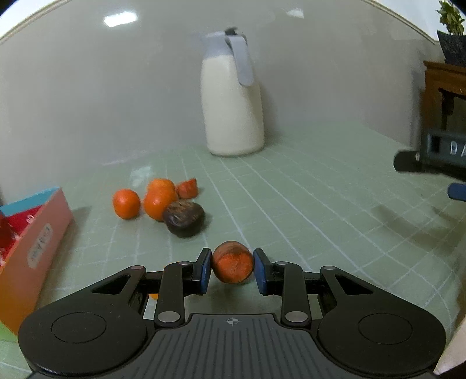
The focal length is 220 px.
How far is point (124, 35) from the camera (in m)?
0.365
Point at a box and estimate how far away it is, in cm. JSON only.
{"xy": [49, 213], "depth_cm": 20.9}
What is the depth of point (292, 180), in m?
0.320
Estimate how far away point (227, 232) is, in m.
0.223
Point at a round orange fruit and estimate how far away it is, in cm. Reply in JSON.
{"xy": [157, 199], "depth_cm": 23.9}
